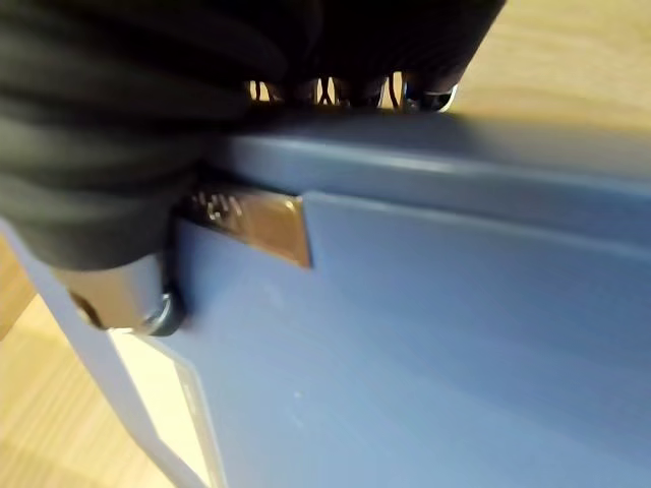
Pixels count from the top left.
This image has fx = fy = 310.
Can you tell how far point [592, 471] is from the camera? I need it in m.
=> 0.079
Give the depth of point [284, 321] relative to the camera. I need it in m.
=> 0.094
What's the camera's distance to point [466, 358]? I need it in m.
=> 0.078
